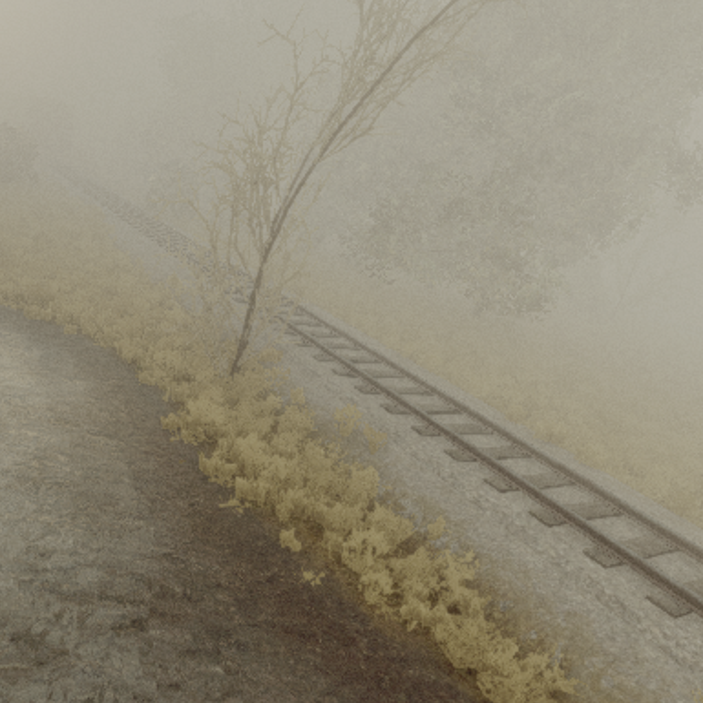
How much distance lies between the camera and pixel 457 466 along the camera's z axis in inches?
418

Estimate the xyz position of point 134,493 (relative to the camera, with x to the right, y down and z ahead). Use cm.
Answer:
(-327, 214, 821)

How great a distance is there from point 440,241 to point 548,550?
20272 millimetres

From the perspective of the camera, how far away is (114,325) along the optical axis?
46.2 ft

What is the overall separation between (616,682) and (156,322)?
13129 mm

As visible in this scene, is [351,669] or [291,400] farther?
[291,400]

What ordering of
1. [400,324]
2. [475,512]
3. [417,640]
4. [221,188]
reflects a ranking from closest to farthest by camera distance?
[417,640] → [475,512] → [400,324] → [221,188]

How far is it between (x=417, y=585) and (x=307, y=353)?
322 inches

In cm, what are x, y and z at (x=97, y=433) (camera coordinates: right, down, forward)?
(-444, 143, 959)

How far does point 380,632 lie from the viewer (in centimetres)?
691

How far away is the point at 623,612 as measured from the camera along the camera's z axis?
7820 millimetres

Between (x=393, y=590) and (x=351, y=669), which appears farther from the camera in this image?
(x=393, y=590)

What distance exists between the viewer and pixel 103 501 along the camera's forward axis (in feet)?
25.7

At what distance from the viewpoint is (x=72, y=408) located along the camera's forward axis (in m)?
10.2

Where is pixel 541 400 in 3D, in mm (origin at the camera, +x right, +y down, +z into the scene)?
(5080, 1460, 16921)

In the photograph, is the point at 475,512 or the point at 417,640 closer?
the point at 417,640

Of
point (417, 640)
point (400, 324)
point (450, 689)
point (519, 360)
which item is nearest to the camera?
point (450, 689)

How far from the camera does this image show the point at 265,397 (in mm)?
12716

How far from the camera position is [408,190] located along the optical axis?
2910cm

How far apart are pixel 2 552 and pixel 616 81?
79.8 ft

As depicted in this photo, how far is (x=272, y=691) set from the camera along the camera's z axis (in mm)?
5620
